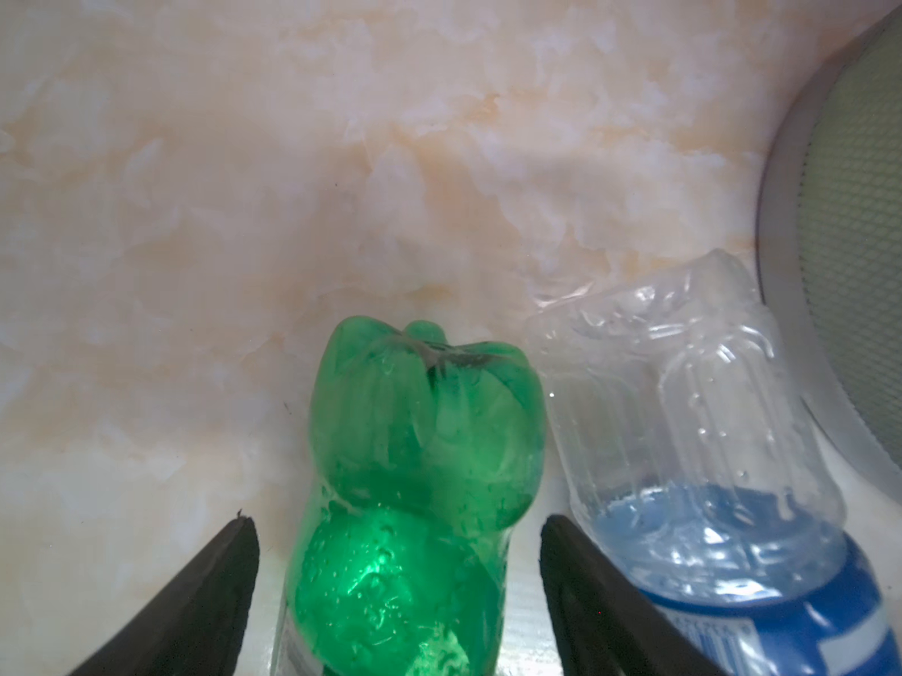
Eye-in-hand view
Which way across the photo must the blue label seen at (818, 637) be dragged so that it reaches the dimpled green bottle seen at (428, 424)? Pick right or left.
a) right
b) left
b
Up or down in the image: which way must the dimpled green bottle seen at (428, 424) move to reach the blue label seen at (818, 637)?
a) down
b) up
a
